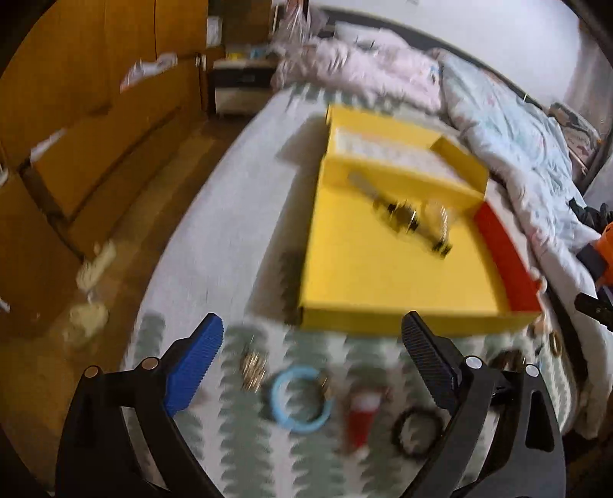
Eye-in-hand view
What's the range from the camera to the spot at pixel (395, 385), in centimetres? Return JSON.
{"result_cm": 21}
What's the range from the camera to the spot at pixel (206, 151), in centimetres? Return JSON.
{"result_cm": 114}
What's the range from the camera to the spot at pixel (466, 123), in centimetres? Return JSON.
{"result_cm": 64}
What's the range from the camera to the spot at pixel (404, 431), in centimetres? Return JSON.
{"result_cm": 18}
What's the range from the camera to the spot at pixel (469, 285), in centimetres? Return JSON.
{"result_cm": 27}
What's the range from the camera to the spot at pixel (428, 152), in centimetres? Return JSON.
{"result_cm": 49}
